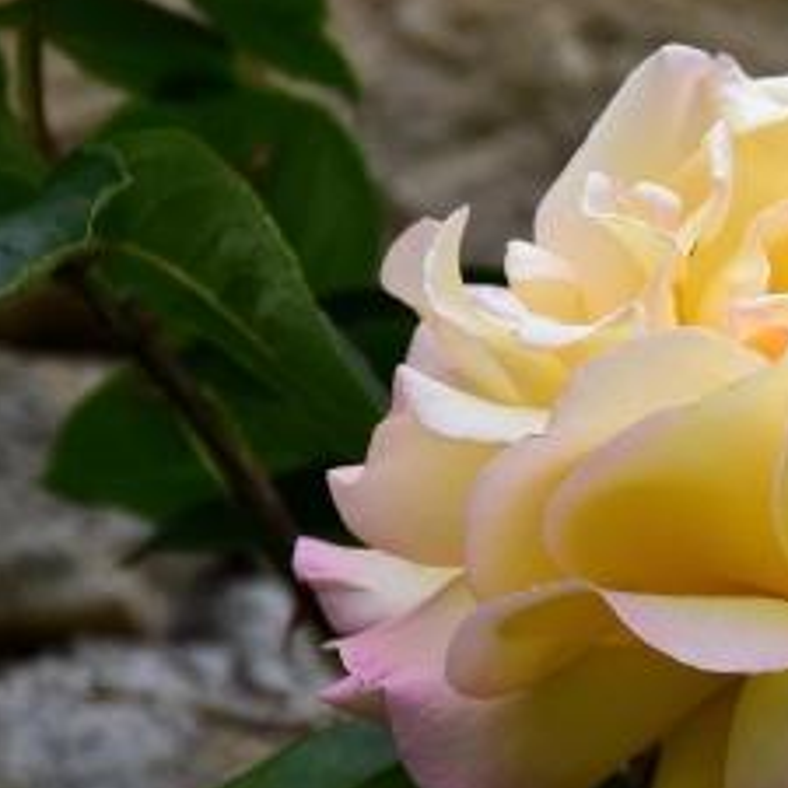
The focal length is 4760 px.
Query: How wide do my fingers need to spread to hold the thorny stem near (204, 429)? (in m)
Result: 0.005 metres
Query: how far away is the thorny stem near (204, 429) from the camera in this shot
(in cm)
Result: 59.6 centimetres
